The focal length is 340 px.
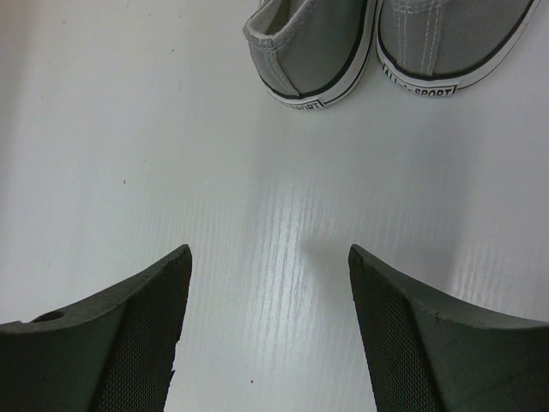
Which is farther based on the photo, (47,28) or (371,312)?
(47,28)

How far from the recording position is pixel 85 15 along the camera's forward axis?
30.1 cm

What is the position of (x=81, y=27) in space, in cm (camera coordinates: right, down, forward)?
(-17.5, -16.4, 30.2)

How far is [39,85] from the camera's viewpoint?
1.058 ft

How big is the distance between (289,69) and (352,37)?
0.128 ft

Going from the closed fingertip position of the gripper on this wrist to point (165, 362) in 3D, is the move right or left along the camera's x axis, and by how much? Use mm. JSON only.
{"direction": "left", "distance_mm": 34}

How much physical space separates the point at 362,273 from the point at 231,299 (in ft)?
0.39

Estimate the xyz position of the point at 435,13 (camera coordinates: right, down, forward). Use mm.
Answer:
(58, -69, 119)

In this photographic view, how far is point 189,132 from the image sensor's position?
0.25 metres

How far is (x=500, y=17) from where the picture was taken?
0.445 feet

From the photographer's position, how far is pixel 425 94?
0.18 metres

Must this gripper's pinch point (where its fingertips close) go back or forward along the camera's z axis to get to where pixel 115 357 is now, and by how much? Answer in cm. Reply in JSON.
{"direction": "back", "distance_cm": 7.1}

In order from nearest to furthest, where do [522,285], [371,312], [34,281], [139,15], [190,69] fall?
[371,312] < [522,285] < [190,69] < [139,15] < [34,281]

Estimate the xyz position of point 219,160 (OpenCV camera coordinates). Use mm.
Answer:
(-37, -32, 233)

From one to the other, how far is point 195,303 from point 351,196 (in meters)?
0.13

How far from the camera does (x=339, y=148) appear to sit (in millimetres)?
200

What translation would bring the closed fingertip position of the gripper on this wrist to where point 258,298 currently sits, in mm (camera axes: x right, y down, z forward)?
(-7, 38, 66)

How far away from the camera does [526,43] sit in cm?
16.5

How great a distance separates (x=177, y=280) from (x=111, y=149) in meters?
0.19

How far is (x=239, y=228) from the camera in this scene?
224 millimetres

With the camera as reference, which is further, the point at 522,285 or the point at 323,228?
the point at 323,228

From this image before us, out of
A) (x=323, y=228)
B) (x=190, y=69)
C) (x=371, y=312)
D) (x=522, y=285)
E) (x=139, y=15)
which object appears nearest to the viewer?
(x=371, y=312)

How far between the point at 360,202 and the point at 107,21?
268 mm

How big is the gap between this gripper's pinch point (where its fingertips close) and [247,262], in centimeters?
7.4

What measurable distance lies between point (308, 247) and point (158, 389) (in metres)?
0.12

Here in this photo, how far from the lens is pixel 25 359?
51mm

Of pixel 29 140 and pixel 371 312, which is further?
pixel 29 140
